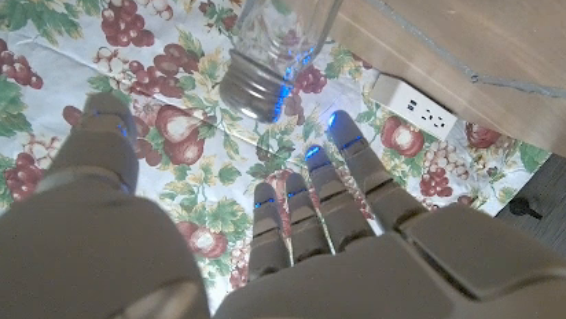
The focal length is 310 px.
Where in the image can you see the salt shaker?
[286,17]

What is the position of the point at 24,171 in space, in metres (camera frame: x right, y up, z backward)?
(-0.374, -0.018, -0.469)

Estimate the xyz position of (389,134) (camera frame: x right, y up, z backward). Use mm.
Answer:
(207, 44, -587)

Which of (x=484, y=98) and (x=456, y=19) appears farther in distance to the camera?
(x=484, y=98)

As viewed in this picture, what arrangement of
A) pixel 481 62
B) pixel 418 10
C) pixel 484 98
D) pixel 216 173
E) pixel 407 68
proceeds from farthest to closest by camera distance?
pixel 216 173 → pixel 407 68 → pixel 484 98 → pixel 481 62 → pixel 418 10

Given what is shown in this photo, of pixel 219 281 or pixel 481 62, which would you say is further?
pixel 219 281

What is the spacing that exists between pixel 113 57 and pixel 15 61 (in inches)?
4.57

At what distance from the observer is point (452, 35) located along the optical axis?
0.699ft

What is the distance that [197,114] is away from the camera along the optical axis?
1.613ft

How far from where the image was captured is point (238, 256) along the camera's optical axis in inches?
22.52

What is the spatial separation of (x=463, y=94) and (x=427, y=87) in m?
0.086

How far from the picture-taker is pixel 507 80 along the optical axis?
9.25 inches

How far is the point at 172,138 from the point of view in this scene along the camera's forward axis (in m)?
0.492

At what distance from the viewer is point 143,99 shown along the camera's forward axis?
470 mm

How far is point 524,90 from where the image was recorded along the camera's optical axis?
9.23 inches

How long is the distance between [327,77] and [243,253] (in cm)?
32.8

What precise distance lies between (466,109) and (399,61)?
13.5 cm

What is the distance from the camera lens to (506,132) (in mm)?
428
